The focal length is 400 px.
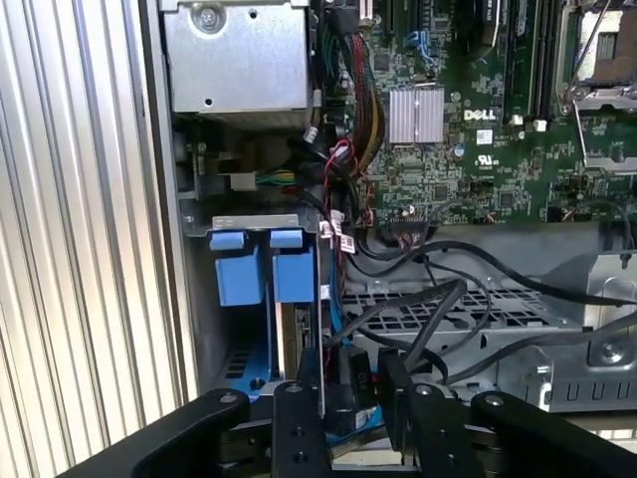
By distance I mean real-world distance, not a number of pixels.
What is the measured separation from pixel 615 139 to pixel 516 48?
0.398 feet

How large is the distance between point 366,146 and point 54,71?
27.4 centimetres

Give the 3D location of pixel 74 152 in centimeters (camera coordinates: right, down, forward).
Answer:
(-21.4, -8.0, 34.3)

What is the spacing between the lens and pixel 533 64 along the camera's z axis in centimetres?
29.8

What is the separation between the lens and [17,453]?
395 millimetres

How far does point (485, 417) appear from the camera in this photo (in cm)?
9.9

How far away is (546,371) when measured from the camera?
0.223 metres

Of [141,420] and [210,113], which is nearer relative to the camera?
[210,113]

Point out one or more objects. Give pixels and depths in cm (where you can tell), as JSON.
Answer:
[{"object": "black wire connector", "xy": [348, 383]}, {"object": "perforated metal cage", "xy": [478, 309]}, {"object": "disk", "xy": [290, 343], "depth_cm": 22.2}]

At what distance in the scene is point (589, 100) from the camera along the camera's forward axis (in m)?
0.319

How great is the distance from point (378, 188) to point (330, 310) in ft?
0.396

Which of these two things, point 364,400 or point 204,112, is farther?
point 204,112

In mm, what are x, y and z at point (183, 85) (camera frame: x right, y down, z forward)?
(-61, -73, 180)

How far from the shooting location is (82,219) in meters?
0.355

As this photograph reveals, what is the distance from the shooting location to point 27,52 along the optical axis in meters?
0.324

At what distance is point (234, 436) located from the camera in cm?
10.0

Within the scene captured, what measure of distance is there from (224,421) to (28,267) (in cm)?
36.2

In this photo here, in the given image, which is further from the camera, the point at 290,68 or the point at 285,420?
the point at 290,68
